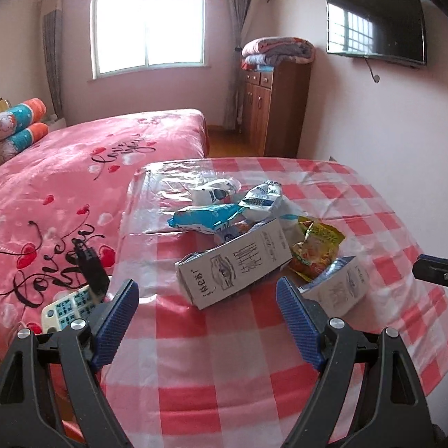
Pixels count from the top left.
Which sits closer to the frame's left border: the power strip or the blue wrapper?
The power strip

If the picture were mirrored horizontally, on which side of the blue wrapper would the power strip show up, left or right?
Right

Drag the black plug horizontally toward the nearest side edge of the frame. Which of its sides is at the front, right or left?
Left

